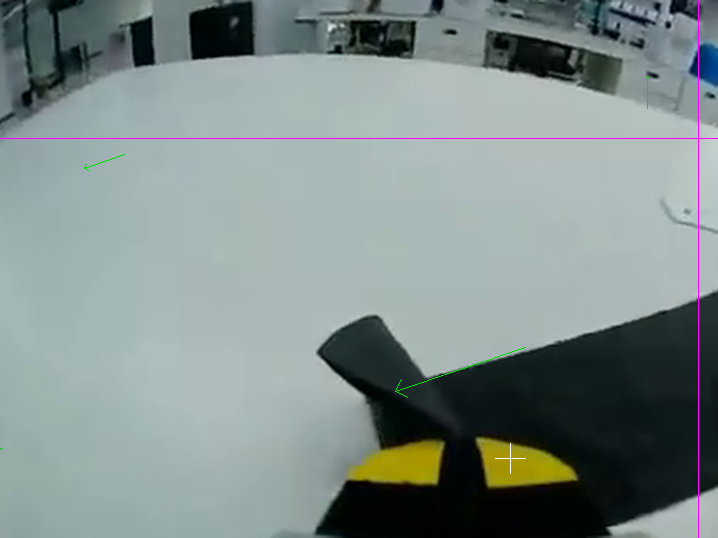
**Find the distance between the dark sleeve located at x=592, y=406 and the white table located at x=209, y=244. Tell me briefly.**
Around 32cm.

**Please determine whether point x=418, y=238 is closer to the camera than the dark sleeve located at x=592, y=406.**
no

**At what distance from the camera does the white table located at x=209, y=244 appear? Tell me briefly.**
About 34cm from the camera.

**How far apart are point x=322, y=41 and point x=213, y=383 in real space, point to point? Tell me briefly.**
Just about 279cm.

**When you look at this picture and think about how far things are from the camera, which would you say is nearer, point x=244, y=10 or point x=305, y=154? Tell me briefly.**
That would be point x=305, y=154.

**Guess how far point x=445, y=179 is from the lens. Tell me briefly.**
That's 42cm.

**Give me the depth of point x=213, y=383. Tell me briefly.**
23cm, roughly.

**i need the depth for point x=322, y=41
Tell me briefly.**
Estimated at 249cm.

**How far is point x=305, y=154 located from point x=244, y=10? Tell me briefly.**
211cm or so.

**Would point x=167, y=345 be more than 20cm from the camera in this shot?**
yes

